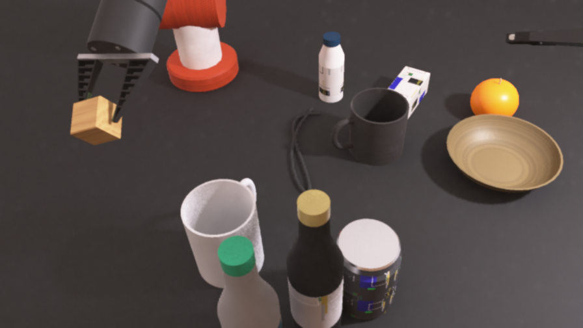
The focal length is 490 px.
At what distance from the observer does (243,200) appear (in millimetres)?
638

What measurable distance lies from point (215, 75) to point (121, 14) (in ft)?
1.429

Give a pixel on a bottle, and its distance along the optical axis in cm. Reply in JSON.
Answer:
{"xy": [331, 68], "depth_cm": 85.5}

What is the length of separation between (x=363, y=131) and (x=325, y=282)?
322 mm

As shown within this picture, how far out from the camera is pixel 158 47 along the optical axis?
1.073m

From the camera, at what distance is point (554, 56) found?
3.209ft

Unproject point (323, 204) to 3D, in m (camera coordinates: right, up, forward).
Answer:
(0.028, -0.036, 0.437)

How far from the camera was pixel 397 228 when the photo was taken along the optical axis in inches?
27.47

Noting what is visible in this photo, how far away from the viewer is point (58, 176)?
805mm

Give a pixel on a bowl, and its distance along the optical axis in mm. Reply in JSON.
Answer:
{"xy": [504, 153], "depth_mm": 788}

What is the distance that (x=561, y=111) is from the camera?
0.859 meters

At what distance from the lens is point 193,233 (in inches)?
22.48

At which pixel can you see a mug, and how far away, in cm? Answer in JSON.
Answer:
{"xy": [218, 217], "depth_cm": 67.3}

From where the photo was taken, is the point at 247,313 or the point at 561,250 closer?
the point at 247,313

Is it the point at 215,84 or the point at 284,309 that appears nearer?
the point at 284,309

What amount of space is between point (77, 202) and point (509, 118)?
2.316 feet

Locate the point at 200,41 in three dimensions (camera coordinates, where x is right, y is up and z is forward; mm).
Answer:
(-170, 226, 903)

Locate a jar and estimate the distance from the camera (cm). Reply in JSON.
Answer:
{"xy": [369, 267], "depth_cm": 52.6}

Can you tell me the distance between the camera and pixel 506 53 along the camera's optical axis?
3.261 feet

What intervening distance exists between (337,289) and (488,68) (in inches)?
25.54

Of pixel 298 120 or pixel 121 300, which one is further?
pixel 298 120
